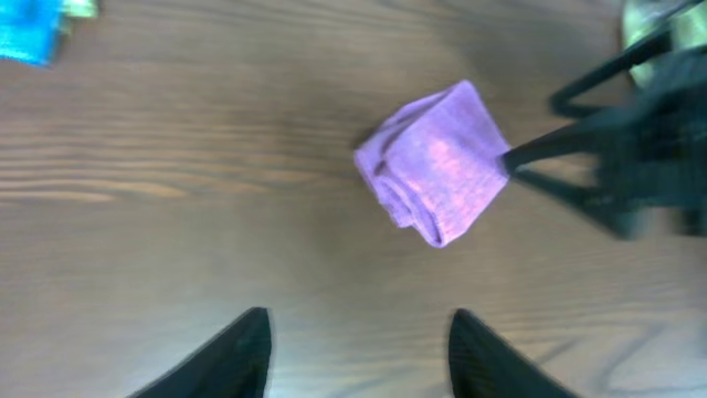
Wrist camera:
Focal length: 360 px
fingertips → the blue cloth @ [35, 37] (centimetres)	41.0
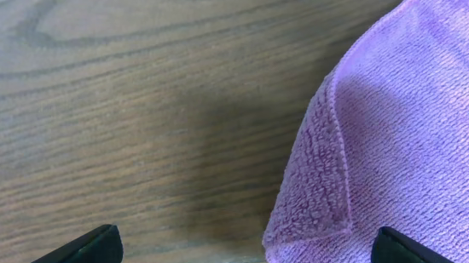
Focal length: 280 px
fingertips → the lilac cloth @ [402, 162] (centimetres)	10.0
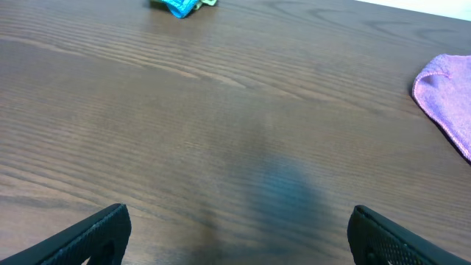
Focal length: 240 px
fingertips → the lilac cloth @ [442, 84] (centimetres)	41.5
